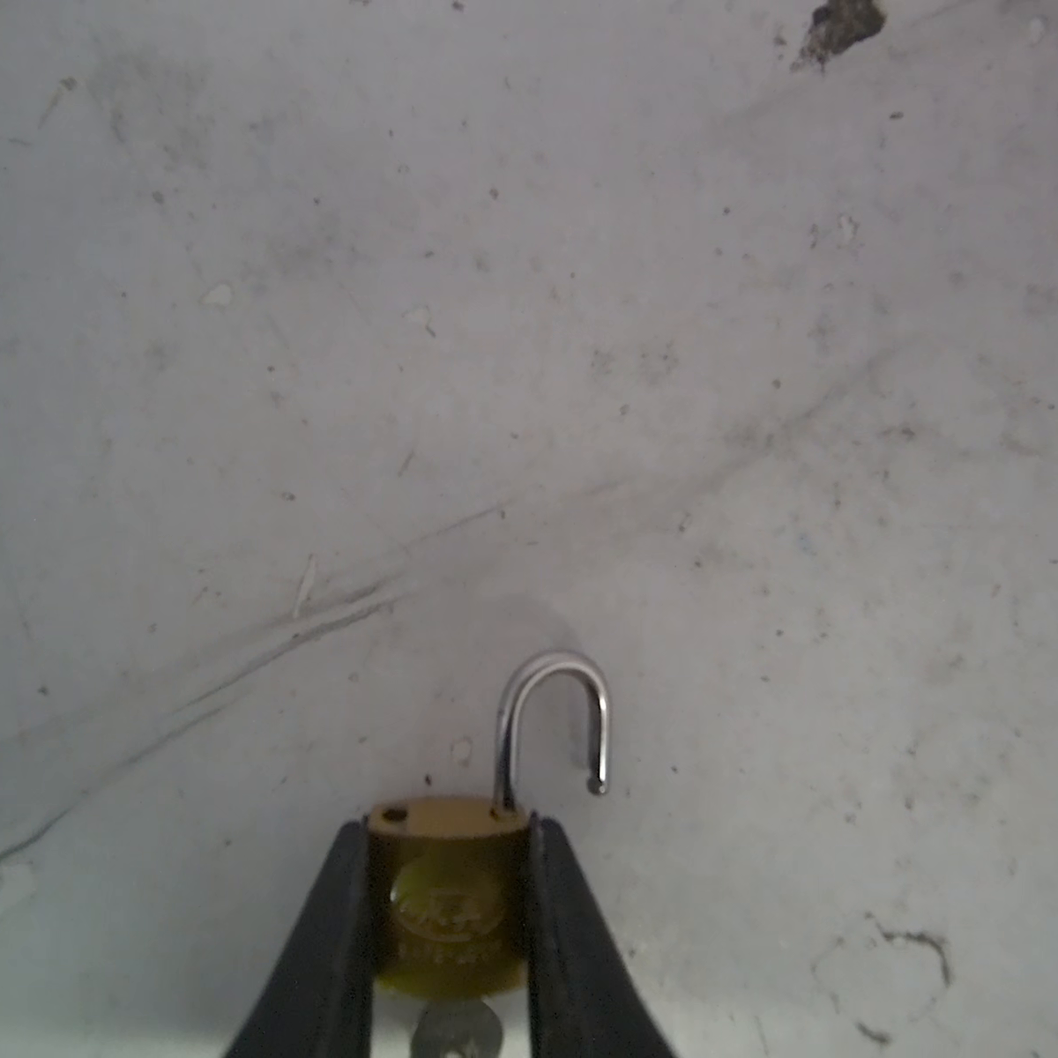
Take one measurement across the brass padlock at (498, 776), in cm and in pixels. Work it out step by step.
Actual size: about 5.2 cm
Opposite edges: (404, 992), (553, 652)
Size in pixels = sqrt((553 - 404)^2 + (992 - 652)^2) = 371 px
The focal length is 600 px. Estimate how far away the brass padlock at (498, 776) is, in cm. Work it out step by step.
Distance from the camera = focal length * actual size / size in pixels = 600 * 5.2 / 371 = 8.4 cm
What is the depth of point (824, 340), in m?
0.108
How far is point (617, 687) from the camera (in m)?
0.103
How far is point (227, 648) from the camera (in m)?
0.100
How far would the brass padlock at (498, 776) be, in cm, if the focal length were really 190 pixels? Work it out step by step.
Distance from the camera = focal length * actual size / size in pixels = 190 * 5.2 / 371 = 2.7 cm
